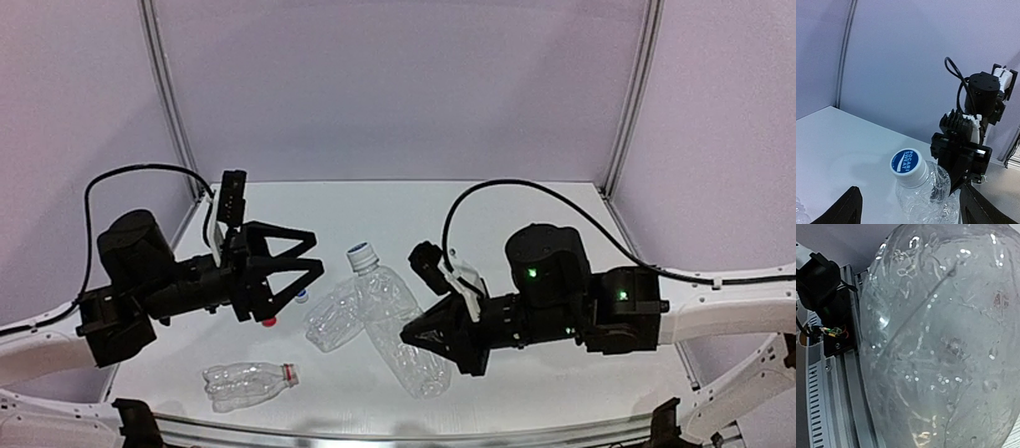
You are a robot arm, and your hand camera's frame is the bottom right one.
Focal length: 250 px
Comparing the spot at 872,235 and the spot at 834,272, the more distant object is the spot at 872,235.
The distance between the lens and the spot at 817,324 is 21.8 in.
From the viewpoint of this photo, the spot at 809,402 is 16.6 in away.
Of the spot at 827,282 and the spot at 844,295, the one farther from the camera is the spot at 844,295.
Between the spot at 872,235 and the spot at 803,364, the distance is 15.8 in.
